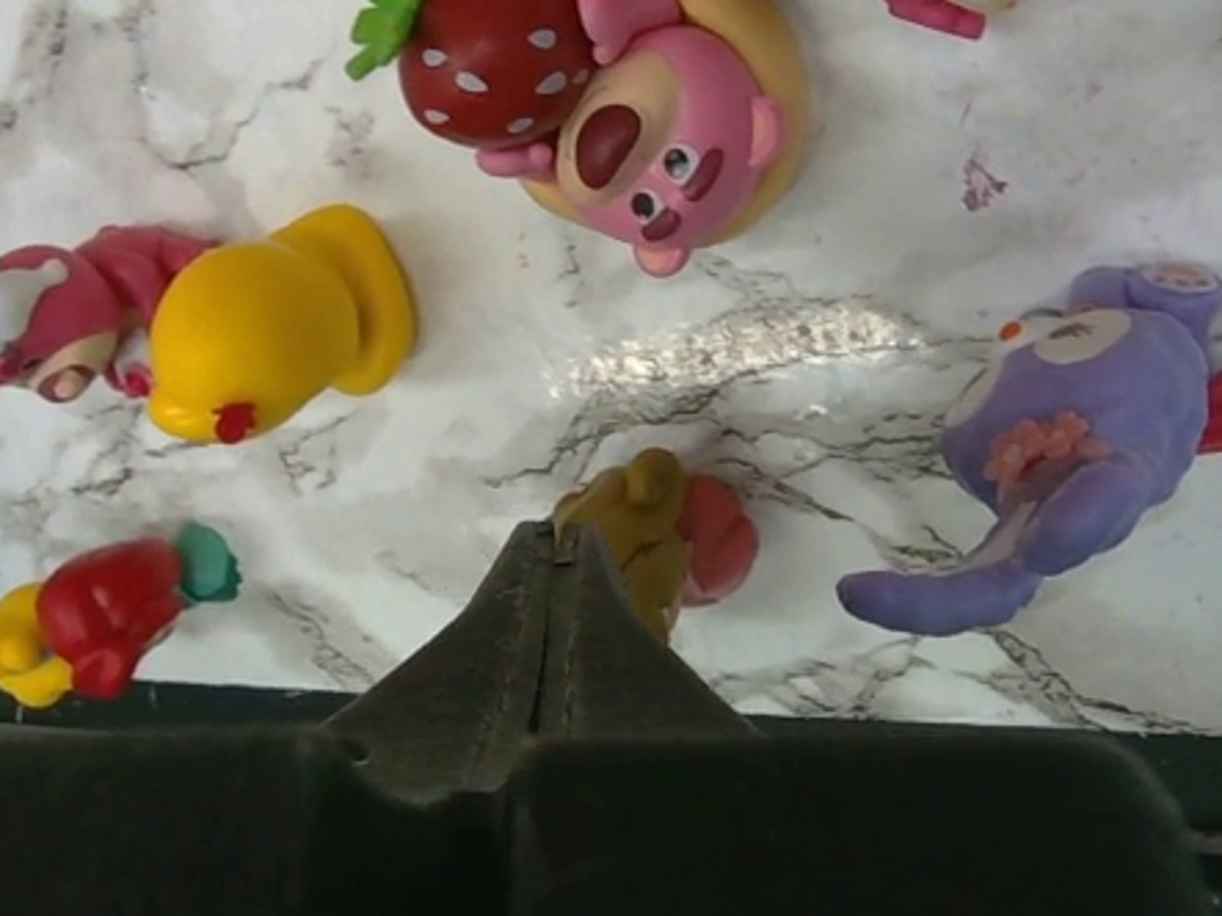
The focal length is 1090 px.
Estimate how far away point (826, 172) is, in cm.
19.2
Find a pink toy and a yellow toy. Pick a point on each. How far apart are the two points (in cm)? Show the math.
Pink toy: at (37, 318), depth ≈ 22.5 cm
Yellow toy: at (271, 321), depth ≈ 20.4 cm
Difference in the image plane ≈ 5.6 cm
Depth difference = 22.5 - 20.4 = 2.1 cm
Straight-line distance = √(difference in the image plane² + depth difference²) = √(5.6² + 2.1²) = 6.0 cm
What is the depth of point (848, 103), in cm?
18.6
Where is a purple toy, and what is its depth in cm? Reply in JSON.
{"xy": [1099, 401], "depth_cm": 13.4}
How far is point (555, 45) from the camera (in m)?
0.158
